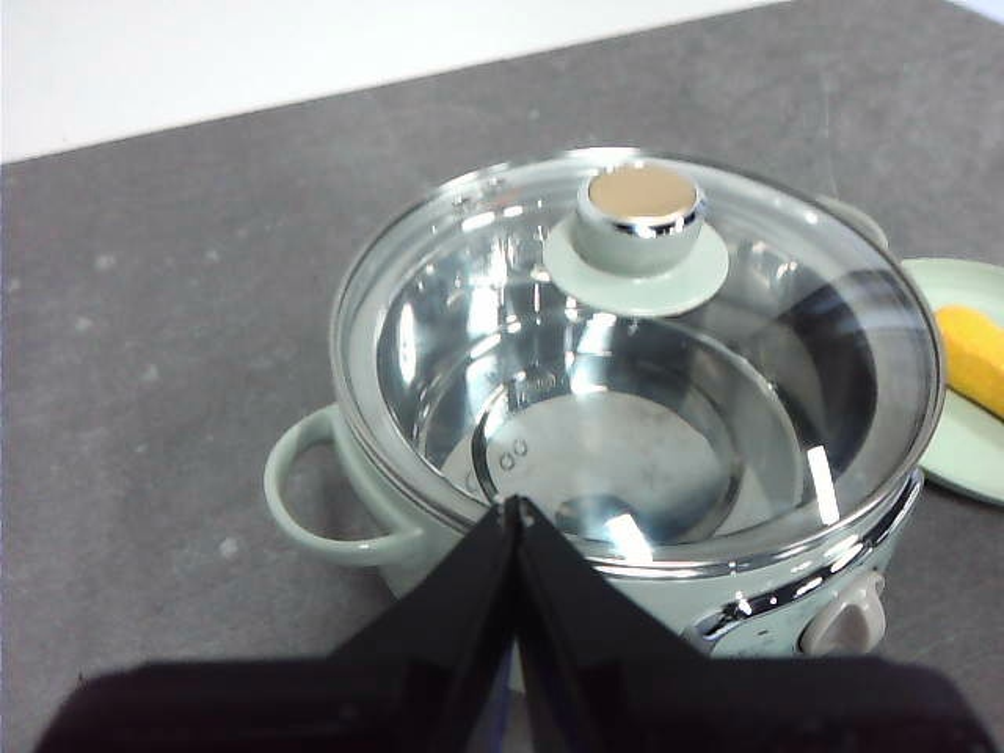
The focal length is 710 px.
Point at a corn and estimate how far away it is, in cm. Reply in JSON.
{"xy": [974, 338], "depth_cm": 43.0}
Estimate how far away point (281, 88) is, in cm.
71.2
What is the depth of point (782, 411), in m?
0.335
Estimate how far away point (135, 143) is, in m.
0.674
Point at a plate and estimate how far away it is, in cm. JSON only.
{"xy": [963, 458], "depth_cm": 40.2}
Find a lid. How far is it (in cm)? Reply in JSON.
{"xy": [615, 408], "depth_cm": 36.8}
